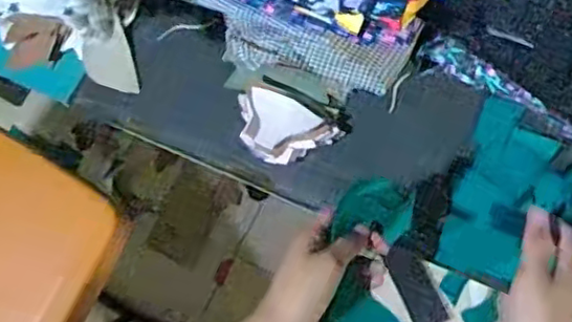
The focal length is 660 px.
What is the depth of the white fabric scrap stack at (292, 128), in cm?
68.5
